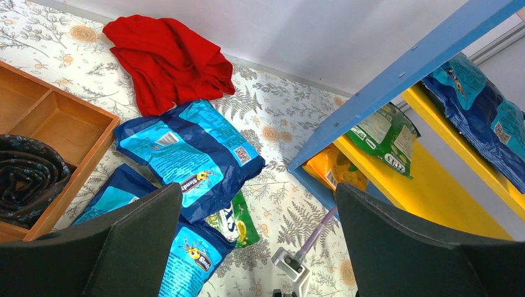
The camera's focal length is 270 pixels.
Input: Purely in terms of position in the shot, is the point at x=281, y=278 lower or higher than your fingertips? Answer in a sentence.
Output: The point at x=281, y=278 is lower in the shot.
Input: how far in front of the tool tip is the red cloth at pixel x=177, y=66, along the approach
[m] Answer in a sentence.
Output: Projected onto the approach axis, the distance from the fingertips to the red cloth at pixel x=177, y=66 comes to 0.338 metres.
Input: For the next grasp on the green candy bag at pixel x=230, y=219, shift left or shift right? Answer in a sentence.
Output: Relative to my fingers, the green candy bag at pixel x=230, y=219 is on my left.
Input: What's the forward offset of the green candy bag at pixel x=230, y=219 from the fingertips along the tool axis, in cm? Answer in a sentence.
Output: In the pointing direction, the distance still to close between the jaws and the green candy bag at pixel x=230, y=219 is 10.2 centimetres.
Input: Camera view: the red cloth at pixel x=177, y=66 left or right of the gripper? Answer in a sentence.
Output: For alignment with the red cloth at pixel x=177, y=66, the direction of travel is left.
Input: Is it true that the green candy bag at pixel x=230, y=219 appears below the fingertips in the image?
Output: Yes.
